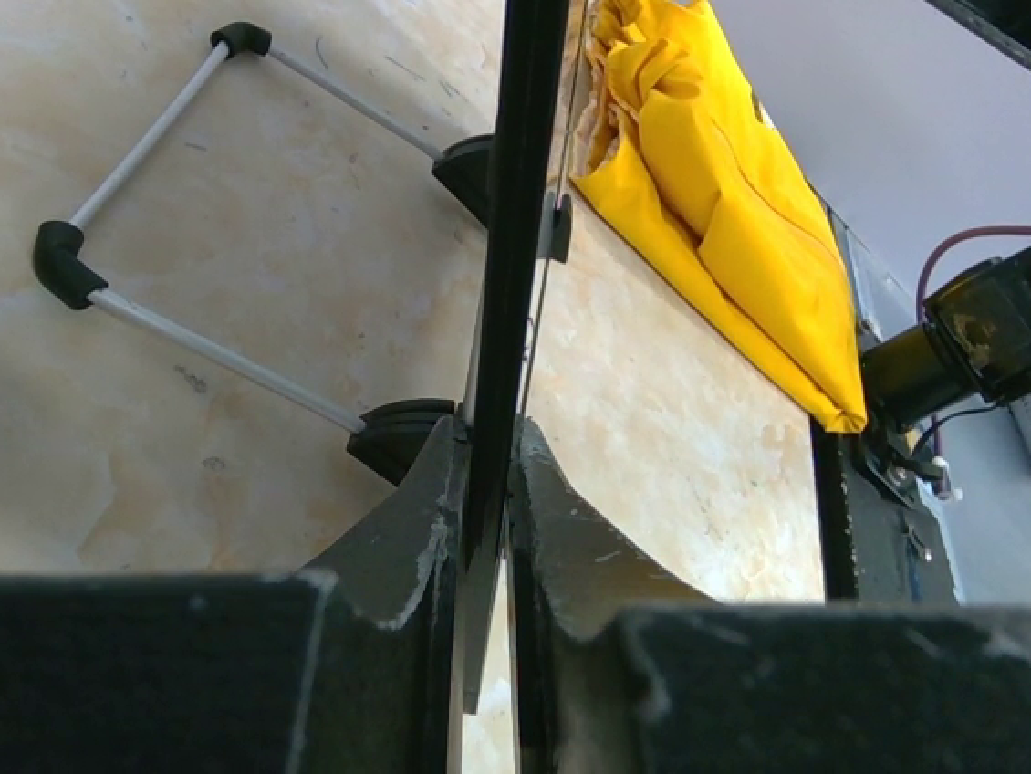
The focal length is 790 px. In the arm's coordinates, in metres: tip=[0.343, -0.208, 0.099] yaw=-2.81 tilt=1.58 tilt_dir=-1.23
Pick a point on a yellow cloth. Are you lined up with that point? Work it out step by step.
Yellow cloth: at (692, 181)
Going straight down, the gripper lands at: (283, 592)
Error right in the image ≈ 0.180 m
Error up in the image ≈ 0.268 m
Image right, in the arm's axes = (cos(yaw), sin(yaw)) = (cos(-2.81), sin(-2.81)) = (-0.946, -0.326)
Image up, in the arm's axes = (-sin(yaw), cos(yaw)) = (0.326, -0.946)
Move = error right × image right + error up × image up = 0.180 × (-0.946, -0.326) + 0.268 × (0.326, -0.946) = (-0.083, -0.312) m
Goal = tip + move = (0.343, -0.208) + (-0.083, -0.312) = (0.260, -0.520) m
Distance to move = √((-0.083)² + (-0.312)²) = 0.323 m
Lined up (within 0.02 m)? 0.323 ≥ 0.02, so no
